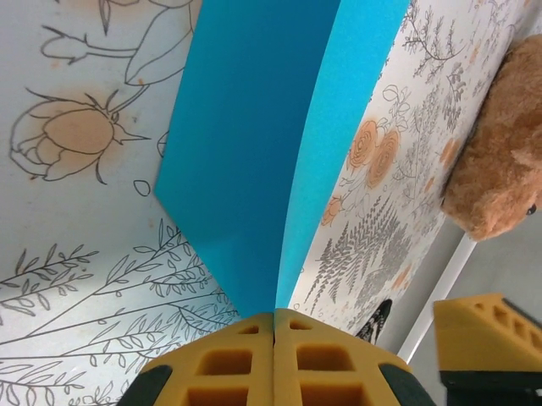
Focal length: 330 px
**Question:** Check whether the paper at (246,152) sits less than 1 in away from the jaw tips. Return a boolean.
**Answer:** False

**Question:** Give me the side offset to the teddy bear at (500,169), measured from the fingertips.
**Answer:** Right: 10.1 in.

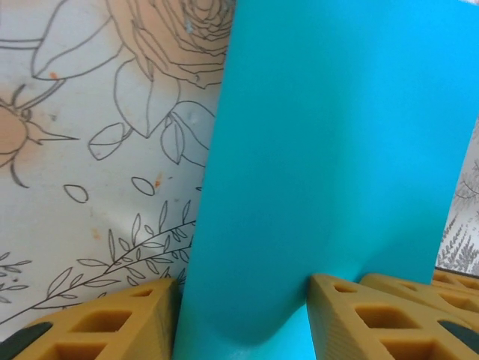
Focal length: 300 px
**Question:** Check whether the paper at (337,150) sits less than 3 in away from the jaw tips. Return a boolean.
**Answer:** True

